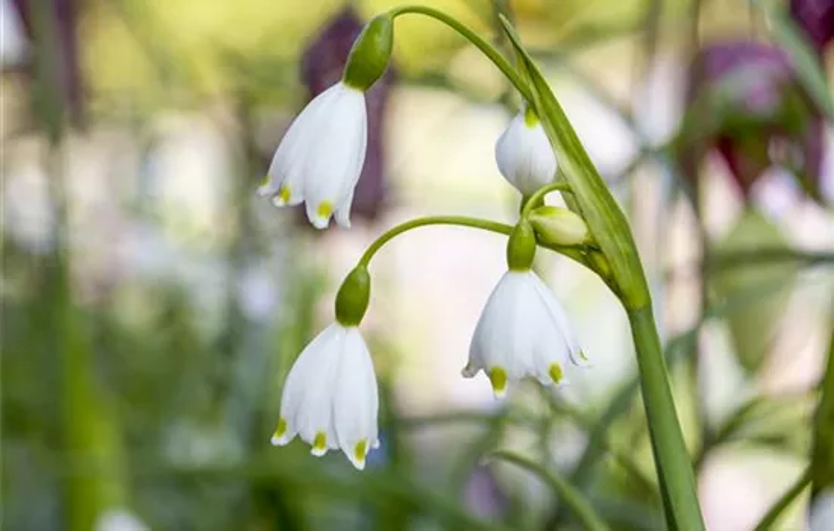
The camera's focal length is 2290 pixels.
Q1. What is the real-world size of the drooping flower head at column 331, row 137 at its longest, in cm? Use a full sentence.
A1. Physically, the drooping flower head at column 331, row 137 is about 2.7 centimetres in length.

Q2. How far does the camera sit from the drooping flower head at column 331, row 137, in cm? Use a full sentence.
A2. As far as I can tell, the drooping flower head at column 331, row 137 is 29.2 centimetres from the camera.

